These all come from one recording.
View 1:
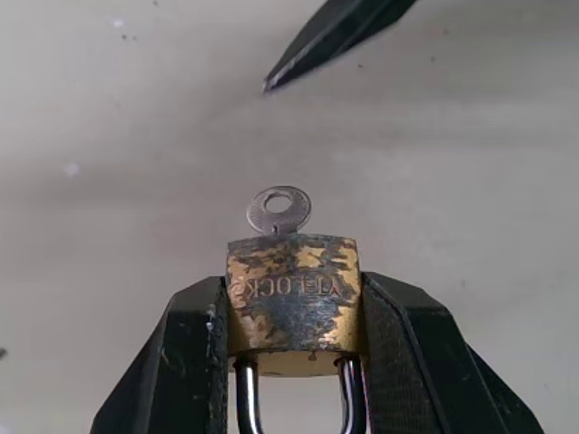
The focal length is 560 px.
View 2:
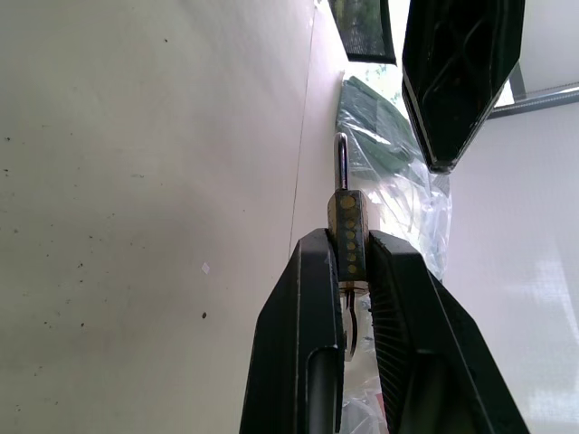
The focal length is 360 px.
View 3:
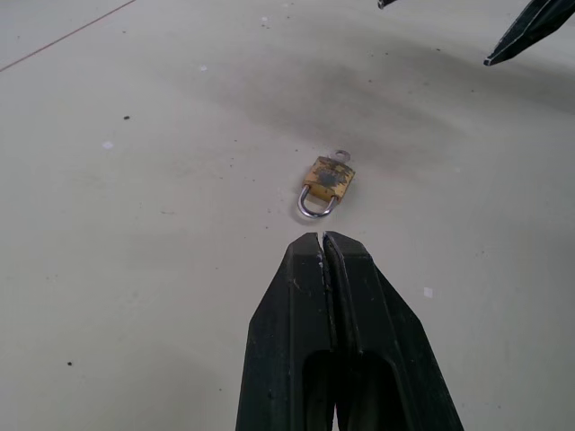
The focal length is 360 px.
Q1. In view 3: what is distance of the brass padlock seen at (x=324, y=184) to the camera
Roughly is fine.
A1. I'd say 19 cm.

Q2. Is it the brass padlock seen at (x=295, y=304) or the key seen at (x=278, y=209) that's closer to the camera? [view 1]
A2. Should be the brass padlock.

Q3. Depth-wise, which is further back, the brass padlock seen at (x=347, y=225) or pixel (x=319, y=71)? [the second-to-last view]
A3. Pixel (x=319, y=71) is further.

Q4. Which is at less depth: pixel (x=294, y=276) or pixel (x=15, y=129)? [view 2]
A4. It's pixel (x=294, y=276).

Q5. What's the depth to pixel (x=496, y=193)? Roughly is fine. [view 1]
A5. Around 19 cm.

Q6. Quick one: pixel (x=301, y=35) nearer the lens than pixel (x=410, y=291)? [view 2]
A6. no

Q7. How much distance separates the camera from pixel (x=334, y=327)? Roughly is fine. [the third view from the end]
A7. It's about 9 cm away.

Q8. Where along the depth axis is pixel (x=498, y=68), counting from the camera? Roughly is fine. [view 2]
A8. Close to 8 cm.

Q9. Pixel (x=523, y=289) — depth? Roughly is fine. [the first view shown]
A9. 17 cm.

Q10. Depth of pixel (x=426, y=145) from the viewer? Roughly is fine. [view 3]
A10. That's 23 cm.

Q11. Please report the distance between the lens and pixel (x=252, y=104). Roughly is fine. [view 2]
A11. Roughly 28 cm from the viewpoint.

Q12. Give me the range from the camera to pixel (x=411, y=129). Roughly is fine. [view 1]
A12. 21 cm, roughly.

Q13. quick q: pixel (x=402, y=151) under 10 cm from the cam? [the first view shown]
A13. no

